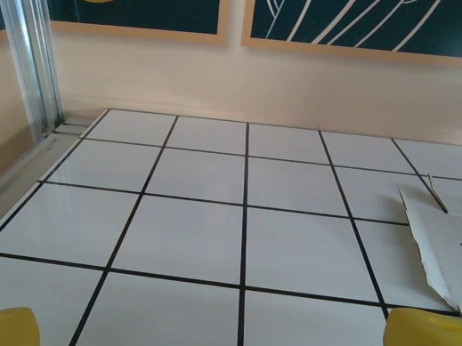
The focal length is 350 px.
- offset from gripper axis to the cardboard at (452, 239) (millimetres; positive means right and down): (219, 100)
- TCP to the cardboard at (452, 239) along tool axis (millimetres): 195
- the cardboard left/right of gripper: right
